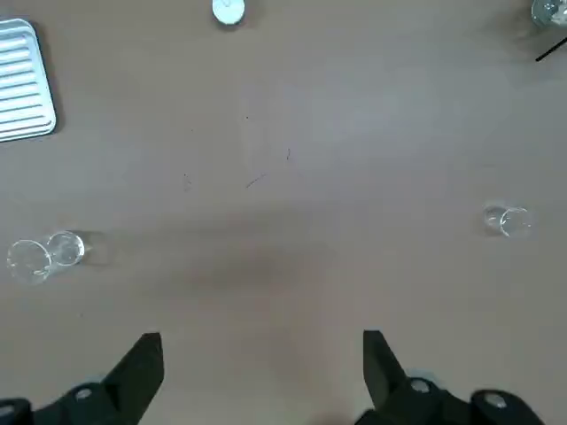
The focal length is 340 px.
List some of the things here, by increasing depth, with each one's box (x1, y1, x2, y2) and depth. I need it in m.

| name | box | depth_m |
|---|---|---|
| small clear glass | [484, 205, 533, 237] | 0.609 |
| white ridged tray | [0, 19, 56, 142] | 0.627 |
| small clear glass | [7, 231, 85, 285] | 0.678 |

